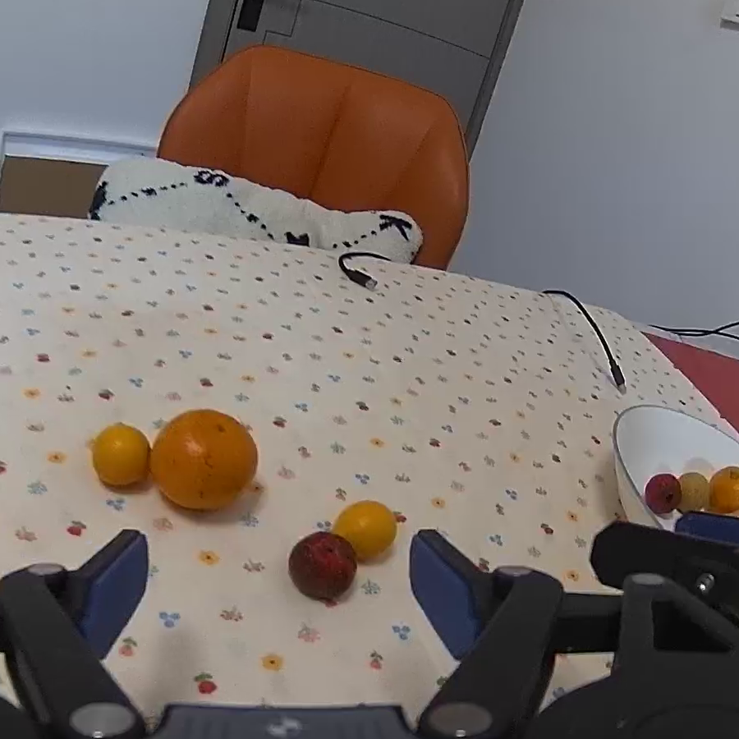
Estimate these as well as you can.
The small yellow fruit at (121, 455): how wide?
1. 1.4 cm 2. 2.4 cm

2.

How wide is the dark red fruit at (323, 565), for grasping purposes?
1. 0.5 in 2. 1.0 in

2.

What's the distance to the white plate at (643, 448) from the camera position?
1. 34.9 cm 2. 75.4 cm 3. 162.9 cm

1.

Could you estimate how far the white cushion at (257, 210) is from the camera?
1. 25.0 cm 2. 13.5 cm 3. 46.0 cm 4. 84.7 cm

4.

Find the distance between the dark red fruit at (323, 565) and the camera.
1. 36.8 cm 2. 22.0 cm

2.

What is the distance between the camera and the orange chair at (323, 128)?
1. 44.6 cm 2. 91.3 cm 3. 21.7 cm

2.

